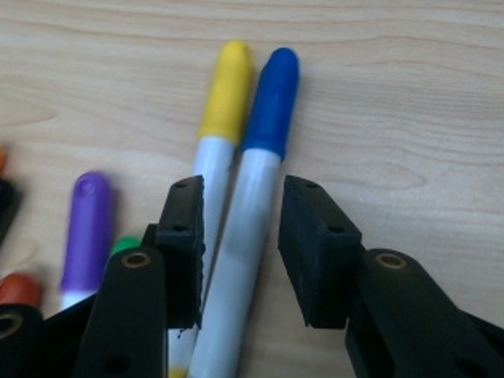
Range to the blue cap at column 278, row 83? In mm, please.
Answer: 134
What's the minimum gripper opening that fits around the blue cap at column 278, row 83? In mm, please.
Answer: 14
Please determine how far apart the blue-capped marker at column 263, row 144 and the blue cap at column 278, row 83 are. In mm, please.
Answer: 26
